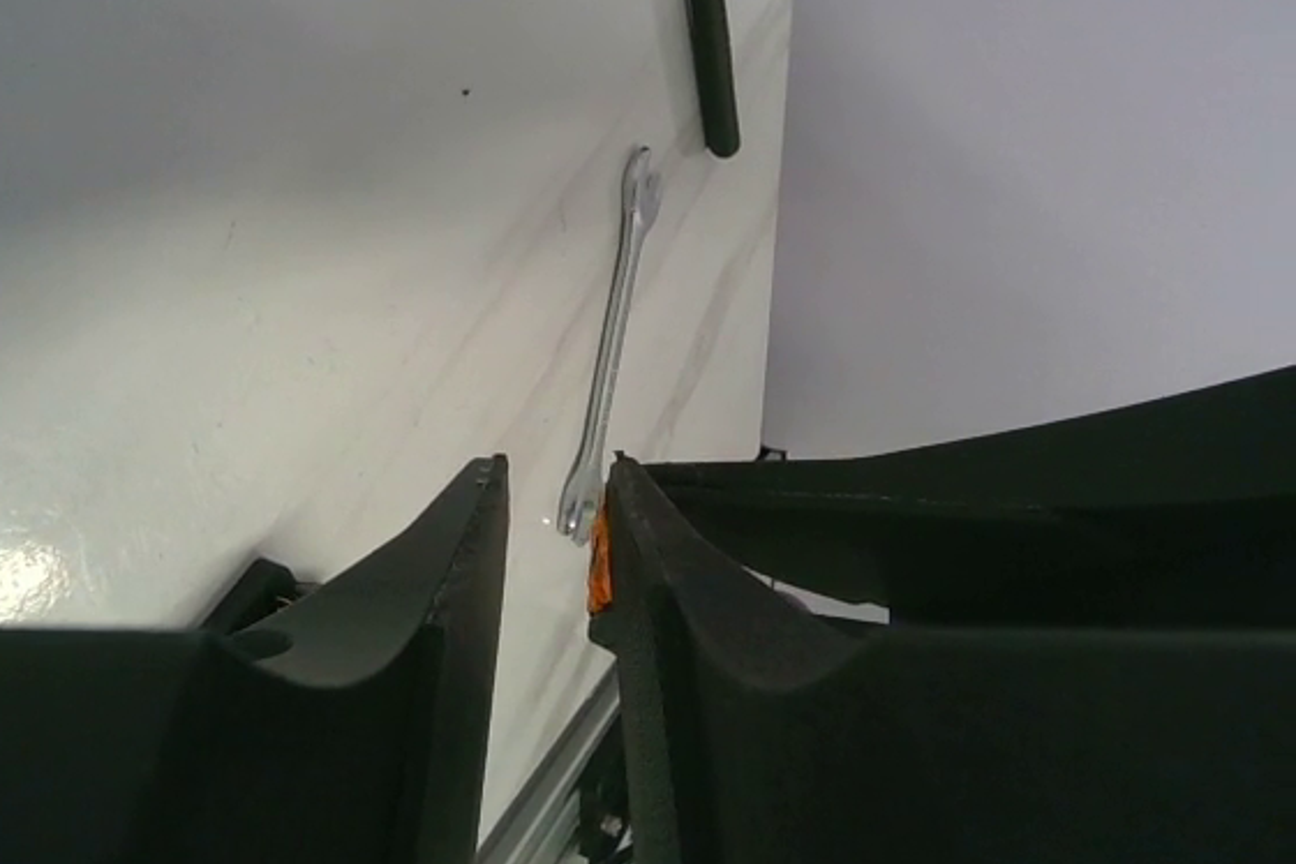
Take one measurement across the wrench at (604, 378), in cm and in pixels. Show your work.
Actual span ~ 17.4 cm
Edges: (573, 540), (649, 150)
Apparent span = sqrt((649 - 573)**2 + (540 - 150)**2) = 397 px
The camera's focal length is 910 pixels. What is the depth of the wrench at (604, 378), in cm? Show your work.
Depth = focal length * actual span / apparent span = 910 * 17.4 / 397 = 39.9 cm
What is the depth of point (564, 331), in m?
0.357
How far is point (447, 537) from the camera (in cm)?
11.6
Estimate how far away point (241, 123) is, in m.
0.194
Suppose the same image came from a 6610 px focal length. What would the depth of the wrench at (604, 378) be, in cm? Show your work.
Depth = focal length * actual span / apparent span = 6610 * 17.4 / 397 = 289.7 cm
